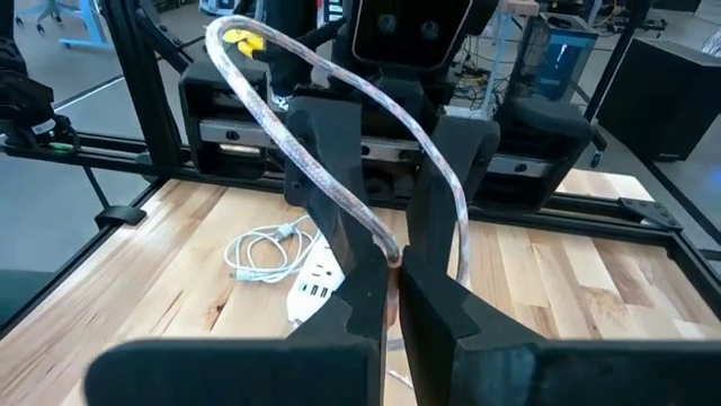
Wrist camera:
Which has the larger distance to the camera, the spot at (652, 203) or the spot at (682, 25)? spot at (682, 25)
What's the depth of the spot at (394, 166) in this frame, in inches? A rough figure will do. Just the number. 7
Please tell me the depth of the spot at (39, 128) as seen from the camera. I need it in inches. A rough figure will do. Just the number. 23
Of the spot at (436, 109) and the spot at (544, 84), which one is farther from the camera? spot at (544, 84)
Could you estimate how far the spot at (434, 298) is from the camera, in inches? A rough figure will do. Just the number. 3
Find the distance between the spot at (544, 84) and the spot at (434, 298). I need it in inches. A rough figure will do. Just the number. 92
